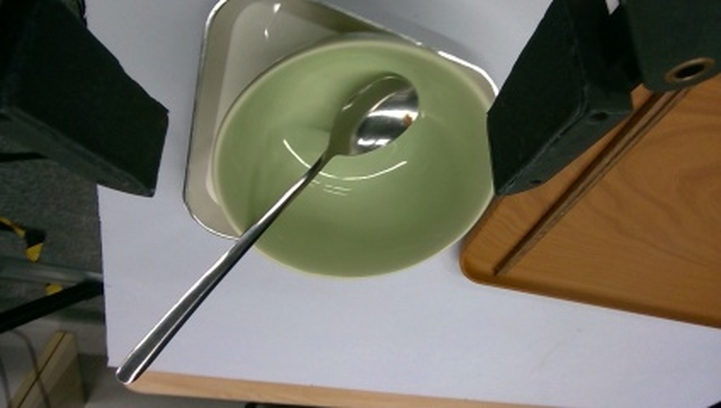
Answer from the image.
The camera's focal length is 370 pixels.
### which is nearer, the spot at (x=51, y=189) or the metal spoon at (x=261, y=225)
The metal spoon at (x=261, y=225).

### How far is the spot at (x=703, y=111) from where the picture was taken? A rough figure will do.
22 cm.

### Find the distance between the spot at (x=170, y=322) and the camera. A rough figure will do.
15 cm.

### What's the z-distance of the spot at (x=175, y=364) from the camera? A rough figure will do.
36 cm.

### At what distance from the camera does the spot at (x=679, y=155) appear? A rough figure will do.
24 cm.

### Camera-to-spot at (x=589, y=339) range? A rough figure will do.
39 cm.

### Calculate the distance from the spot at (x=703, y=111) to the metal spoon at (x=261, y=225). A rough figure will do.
27 cm.

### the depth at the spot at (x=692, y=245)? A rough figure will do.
30 cm.

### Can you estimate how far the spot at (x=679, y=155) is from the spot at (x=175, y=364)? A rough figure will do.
45 cm.

